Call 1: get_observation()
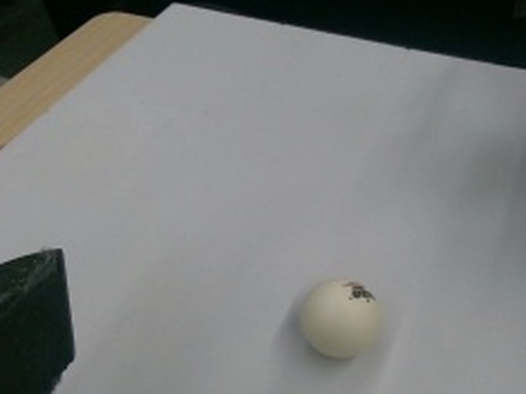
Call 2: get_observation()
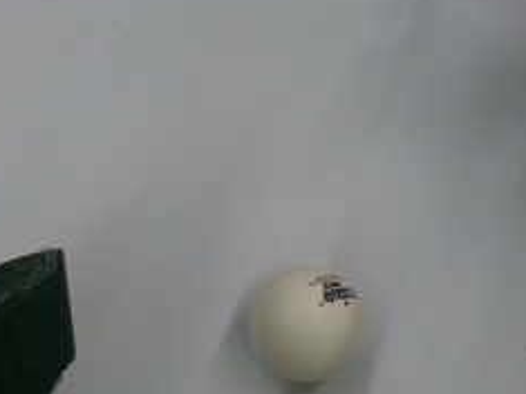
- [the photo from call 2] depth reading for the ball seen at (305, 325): 155 mm
